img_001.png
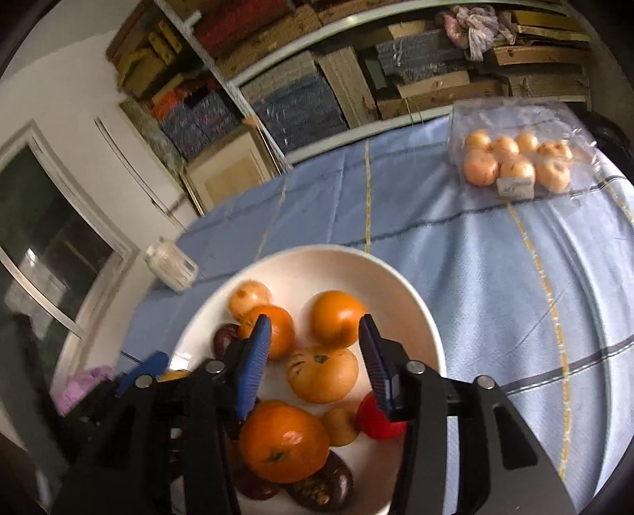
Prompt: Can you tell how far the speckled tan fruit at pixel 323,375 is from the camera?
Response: 5.3 inches

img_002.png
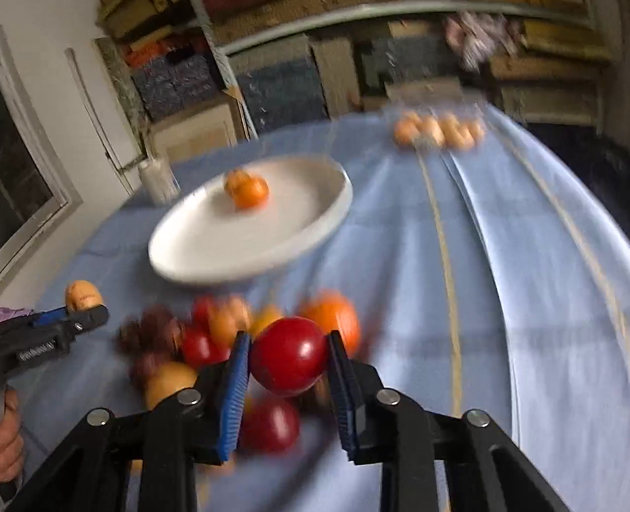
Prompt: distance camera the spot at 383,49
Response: 41.6 inches

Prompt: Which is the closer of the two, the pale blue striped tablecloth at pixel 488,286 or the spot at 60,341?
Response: the spot at 60,341

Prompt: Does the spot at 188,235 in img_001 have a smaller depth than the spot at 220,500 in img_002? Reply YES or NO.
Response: NO

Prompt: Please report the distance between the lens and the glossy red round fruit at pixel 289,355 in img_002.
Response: 4.0 inches

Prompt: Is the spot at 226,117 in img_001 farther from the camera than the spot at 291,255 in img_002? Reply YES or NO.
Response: YES

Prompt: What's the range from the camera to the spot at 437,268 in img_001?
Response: 7.2 inches

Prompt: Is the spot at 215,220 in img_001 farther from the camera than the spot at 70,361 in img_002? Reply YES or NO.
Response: YES

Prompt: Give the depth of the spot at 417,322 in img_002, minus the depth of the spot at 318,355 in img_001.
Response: 2.5 inches

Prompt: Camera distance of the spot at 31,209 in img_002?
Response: 37.5 inches

